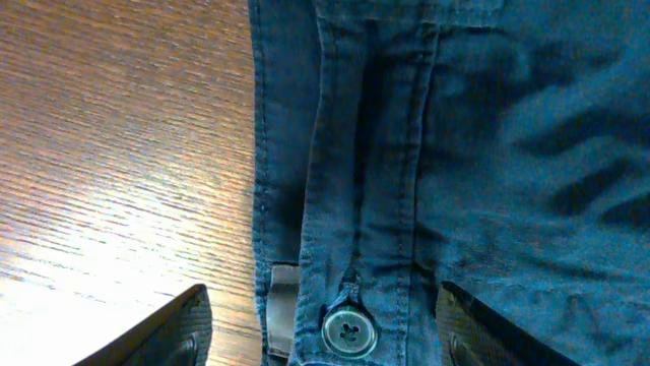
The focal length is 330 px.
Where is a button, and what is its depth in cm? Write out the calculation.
Position in the image: (348, 333)
Endpoints: (328, 347), (369, 320)
Apparent span = √((369 − 328)² + (347 − 320)²) = 49 px
Actual span ≈ 1.7 cm
Distance from the camera = focal length × actual span ÷ apparent span = 330 × 1.7 ÷ 49 = 11.4 cm
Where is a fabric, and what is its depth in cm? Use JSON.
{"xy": [452, 120], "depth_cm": 9.4}
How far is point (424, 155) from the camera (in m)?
0.10
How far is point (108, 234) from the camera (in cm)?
12.0
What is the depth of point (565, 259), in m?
0.10
